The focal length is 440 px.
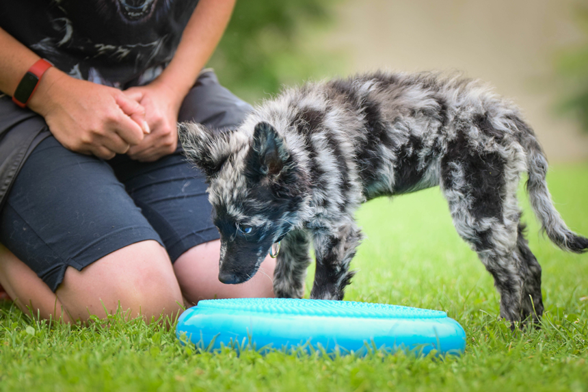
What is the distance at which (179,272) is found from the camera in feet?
10.2

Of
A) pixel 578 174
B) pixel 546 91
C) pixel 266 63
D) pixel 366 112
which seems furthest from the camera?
pixel 546 91

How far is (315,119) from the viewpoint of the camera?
2809 millimetres

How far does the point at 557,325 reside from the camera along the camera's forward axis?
107 inches

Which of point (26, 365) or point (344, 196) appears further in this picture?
point (344, 196)

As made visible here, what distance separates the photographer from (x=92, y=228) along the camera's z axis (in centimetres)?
259

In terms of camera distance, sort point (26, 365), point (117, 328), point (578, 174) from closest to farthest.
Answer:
1. point (26, 365)
2. point (117, 328)
3. point (578, 174)

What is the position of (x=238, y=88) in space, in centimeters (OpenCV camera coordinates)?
(-246, -481, 1962)

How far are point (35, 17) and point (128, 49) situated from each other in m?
0.56

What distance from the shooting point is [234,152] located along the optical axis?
8.91 ft

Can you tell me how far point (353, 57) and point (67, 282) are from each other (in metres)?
21.8

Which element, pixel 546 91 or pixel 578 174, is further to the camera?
pixel 546 91

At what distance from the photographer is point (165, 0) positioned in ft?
9.95

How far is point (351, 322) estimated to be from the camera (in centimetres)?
201

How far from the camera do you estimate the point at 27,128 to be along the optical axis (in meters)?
2.73

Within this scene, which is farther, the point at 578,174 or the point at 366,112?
the point at 578,174

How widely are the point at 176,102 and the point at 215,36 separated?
2.25 ft

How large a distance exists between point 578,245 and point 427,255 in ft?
9.64

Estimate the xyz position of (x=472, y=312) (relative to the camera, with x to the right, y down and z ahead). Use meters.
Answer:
(1.27, 0.83, 3.13)

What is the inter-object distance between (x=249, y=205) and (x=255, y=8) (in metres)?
20.1

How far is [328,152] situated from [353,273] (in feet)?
2.51

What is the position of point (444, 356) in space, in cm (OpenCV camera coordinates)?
(71, 76, 206)

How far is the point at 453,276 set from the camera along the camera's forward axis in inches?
177
